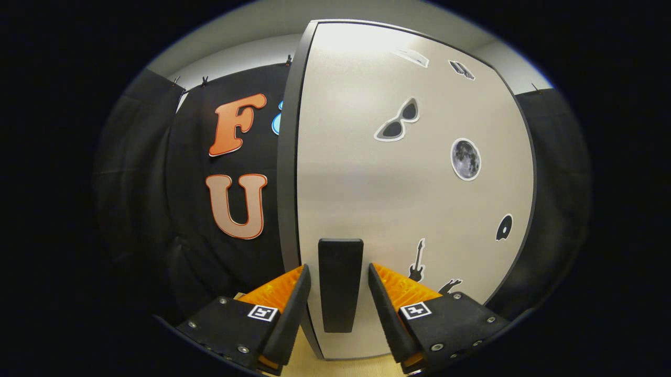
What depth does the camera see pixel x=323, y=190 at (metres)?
Approx. 0.135 metres
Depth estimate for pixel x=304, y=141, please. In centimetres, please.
Approx. 13.0 centimetres
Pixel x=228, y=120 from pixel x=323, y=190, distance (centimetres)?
Approx. 66.3 centimetres
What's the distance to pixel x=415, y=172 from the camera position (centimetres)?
Approx. 13.3 centimetres
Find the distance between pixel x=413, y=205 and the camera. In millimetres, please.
Approx. 136 millimetres
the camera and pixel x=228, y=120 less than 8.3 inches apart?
No
